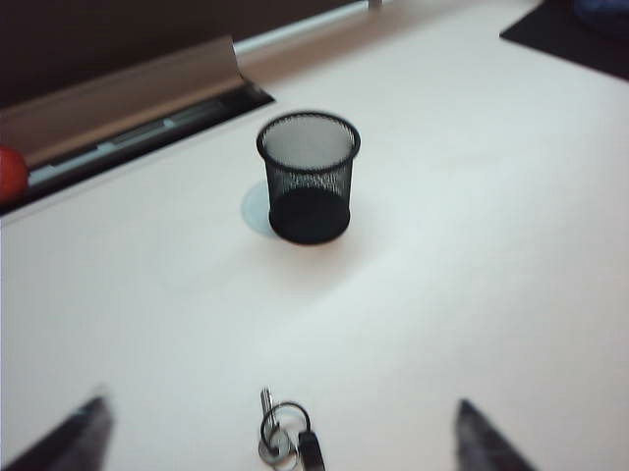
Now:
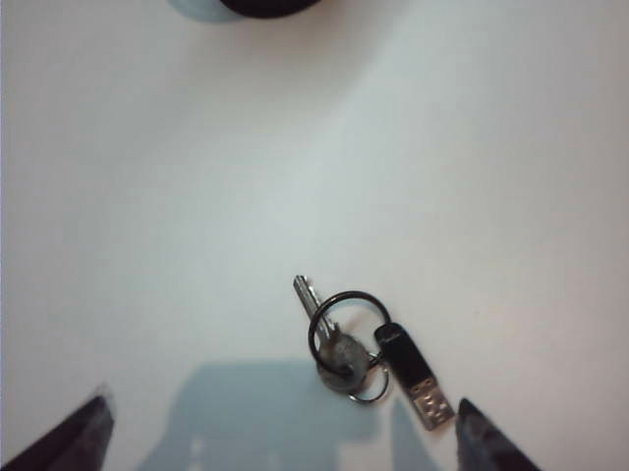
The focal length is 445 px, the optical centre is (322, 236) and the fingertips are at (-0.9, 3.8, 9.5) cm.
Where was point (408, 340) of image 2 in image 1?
[316, 443]
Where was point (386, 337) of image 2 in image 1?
[304, 439]
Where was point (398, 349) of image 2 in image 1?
[309, 447]
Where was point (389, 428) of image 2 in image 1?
out of view
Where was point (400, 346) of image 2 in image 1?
[310, 446]
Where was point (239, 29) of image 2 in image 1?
[276, 245]
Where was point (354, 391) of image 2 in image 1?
[276, 463]
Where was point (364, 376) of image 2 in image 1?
[284, 457]
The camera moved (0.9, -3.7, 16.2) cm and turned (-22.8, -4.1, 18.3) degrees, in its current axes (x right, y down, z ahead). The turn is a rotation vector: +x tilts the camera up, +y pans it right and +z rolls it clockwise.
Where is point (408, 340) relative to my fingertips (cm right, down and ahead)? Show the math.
In image 1: (316, 443)
Lens distortion: small
Corrected for the turn = (316, 443) rotated by (22.8, 4.1, -18.3) degrees = (380, 243)
Shift in y = 243 − 340 = -97 px
Pixels from centre = 243 − 236 = 7 px
Depth = (focal length × move down − pixels from centre × move ahead) ÷ shift = (445 × (-3.7) − 7 × 16.2) ÷ (-97) = (-1646.5 − 113.4) ÷ (-97) = -1759.9 ÷ (-97) = 18.1 cm
Right of the camera = (x − centre x) × depth ÷ focal length = (408 − 322) × 18.1 ÷ 445 = 3.5 cm
Down from the camera = (y − centre y) × depth ÷ focal length = (340 − 236) × 18.1 ÷ 445 = 4.2 cm
From the fingertips = (right, down, depth) − fingertips = (3.5, 4.2, 18.1) − (-0.9, 3.8, 9.5) = (4.4, 0.4, 8.6) cm
Would the fingertips close on that exact spot? no
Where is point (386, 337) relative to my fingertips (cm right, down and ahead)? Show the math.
In image 1: (304, 439)
Lens distortion: small
Corrected for the turn = (304, 439) rotated by (22.8, 4.1, -18.3) degrees = (368, 243)
Shift in y = 243 − 337 = -94 px
Pixels from centre = 243 − 236 = 7 px
Depth = (focal length × move down − pixels from centre × move ahead) ÷ shift = (445 × (-3.7) − 7 × 16.2) ÷ (-94) = (-1646.5 − 113.4) ÷ (-94) = -1759.9 ÷ (-94) = 18.7 cm
Right of the camera = (x − centre x) × depth ÷ focal length = (386 − 322) × 18.7 ÷ 445 = 2.7 cm
Down from the camera = (y − centre y) × depth ÷ focal length = (337 − 236) × 18.7 ÷ 445 = 4.2 cm
From the fingertips = (right, down, depth) − fingertips = (2.7, 4.2, 18.7) − (-0.9, 3.8, 9.5) = (3.6, 0.4, 9.2) cm
Would the fingertips close on that exact spot? no
